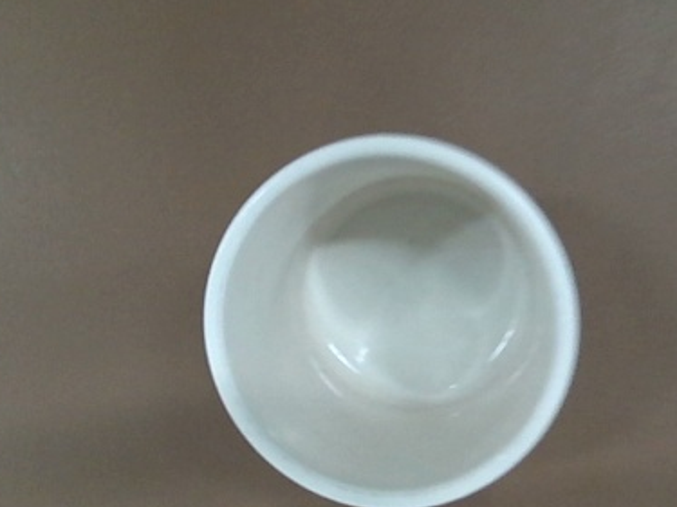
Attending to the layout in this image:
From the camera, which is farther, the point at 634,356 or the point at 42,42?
the point at 42,42

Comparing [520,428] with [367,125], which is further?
[367,125]

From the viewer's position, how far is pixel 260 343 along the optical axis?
8.03 inches

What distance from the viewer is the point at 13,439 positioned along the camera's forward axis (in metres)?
0.285

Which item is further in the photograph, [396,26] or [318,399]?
[396,26]

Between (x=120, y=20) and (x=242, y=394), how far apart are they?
15.8 centimetres

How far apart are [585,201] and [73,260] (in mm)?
190

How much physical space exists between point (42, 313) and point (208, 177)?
0.279 feet

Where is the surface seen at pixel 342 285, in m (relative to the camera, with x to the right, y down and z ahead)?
(0.002, 0.011, 0.236)

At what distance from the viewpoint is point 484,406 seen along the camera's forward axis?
21.7 cm

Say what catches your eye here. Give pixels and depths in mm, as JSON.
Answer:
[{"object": "mug", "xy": [390, 322], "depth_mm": 234}]

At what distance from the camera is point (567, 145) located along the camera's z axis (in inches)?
9.20

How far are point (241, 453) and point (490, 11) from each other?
7.18 inches

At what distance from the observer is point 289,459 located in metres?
0.180

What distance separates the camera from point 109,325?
274 millimetres

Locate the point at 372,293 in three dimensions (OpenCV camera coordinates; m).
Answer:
(0.012, 0.014, 0.235)

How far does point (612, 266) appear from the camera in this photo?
0.231m

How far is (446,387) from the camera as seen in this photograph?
22.9 cm
